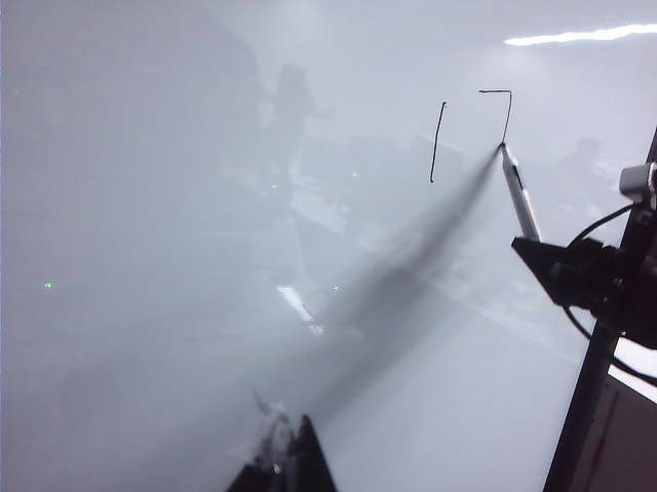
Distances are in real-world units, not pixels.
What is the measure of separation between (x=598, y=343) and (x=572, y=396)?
0.269 feet

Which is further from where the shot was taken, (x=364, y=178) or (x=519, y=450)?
(x=519, y=450)

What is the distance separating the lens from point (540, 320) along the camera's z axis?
1.753ft

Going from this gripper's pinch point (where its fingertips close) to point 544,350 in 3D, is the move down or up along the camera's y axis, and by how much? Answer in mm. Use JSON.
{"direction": "down", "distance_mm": 86}

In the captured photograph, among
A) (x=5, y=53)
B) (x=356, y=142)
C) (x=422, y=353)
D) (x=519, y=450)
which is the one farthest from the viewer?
(x=519, y=450)

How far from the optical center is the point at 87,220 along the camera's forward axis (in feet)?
0.726

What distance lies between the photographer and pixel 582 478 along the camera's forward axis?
1499 millimetres

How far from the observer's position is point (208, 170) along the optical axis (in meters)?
0.249

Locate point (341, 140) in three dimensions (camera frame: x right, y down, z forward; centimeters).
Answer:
(0.3, -6.9, 30.0)

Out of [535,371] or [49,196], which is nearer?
[49,196]

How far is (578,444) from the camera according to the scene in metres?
0.664

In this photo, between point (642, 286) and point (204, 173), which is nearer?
point (204, 173)

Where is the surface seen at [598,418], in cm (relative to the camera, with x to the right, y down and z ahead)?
(82.1, 53.9, 146.9)

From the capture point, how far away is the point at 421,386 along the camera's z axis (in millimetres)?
436

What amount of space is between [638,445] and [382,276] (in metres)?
1.491

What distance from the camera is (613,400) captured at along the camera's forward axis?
144.4 cm

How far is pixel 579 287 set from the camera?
0.370 meters

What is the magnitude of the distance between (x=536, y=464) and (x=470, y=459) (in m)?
0.179

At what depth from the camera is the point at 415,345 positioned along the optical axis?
0.419m

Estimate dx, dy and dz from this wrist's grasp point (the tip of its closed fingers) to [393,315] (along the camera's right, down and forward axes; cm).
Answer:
(5.6, 1.9, 29.3)

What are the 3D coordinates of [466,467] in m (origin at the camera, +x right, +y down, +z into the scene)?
(0.145, 0.248, 0.526)

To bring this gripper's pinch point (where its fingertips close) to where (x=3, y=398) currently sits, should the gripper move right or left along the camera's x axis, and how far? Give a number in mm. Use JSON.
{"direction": "left", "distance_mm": 149}

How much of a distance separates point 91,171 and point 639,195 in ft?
1.223

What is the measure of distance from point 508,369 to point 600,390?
8.57 inches

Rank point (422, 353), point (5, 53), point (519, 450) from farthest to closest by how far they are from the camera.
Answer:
point (519, 450) > point (422, 353) > point (5, 53)

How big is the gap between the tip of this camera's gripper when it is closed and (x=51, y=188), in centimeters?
17.5

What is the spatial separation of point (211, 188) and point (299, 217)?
0.062m
